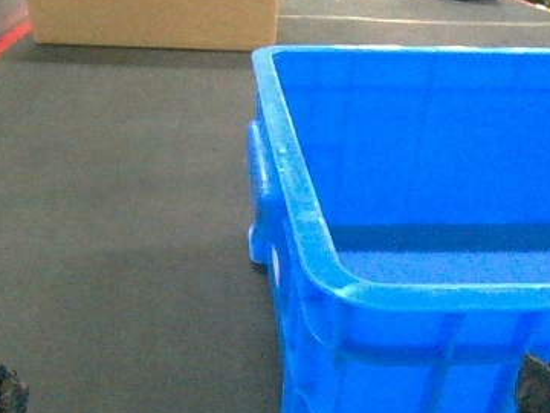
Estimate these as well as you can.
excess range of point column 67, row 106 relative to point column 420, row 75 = 0.364 m
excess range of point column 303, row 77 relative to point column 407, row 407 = 0.252 m
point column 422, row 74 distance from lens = 0.512 m
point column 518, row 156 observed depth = 0.554 m
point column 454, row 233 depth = 0.563 m
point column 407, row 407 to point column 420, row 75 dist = 0.328 m
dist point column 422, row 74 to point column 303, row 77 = 0.096 m
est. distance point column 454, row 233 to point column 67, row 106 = 0.578 m
